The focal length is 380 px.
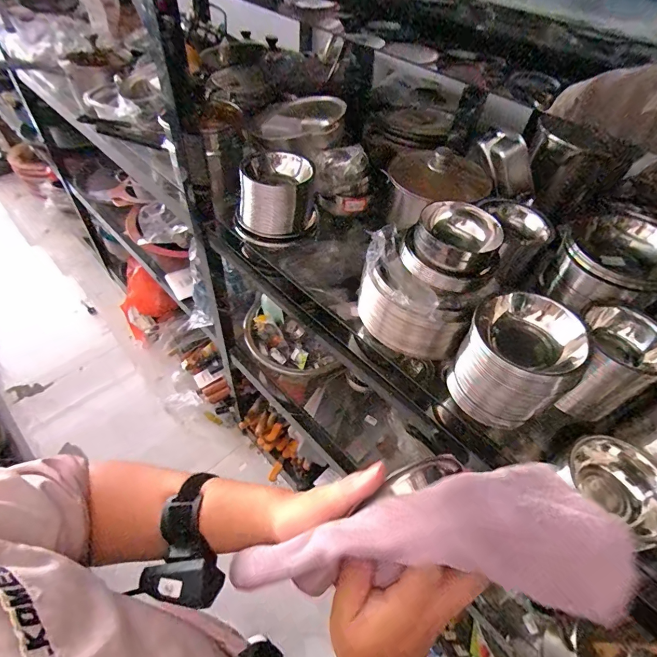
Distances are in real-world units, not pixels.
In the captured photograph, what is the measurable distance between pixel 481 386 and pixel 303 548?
1.118 feet

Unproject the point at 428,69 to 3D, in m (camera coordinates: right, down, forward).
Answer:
(0.295, -0.759, 1.102)

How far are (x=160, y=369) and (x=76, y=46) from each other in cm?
124.7

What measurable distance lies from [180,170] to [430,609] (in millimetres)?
881

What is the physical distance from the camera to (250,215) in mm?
740

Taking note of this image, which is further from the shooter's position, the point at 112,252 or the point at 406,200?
the point at 112,252

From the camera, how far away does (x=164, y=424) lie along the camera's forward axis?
1678 mm

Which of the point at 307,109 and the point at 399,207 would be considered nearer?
the point at 399,207

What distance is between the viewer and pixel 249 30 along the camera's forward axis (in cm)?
127.1

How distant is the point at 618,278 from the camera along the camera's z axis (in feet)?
1.748

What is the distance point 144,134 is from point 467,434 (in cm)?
98.1

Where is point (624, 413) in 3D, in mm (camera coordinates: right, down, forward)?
(410, 119, 522)

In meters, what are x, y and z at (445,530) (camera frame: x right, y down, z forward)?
(0.069, 0.120, 0.223)

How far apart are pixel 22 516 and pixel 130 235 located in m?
1.405

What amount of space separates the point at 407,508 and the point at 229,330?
105.7 centimetres

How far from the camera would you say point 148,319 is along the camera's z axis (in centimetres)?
199.6

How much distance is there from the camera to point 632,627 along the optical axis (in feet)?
2.181

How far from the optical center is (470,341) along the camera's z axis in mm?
480

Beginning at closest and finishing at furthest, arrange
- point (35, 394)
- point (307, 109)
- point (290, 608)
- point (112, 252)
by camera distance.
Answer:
point (307, 109), point (290, 608), point (35, 394), point (112, 252)

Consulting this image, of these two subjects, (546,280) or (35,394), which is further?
(35,394)

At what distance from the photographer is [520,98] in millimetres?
1110

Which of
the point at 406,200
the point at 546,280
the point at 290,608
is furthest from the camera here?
the point at 290,608

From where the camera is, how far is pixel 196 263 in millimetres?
1143
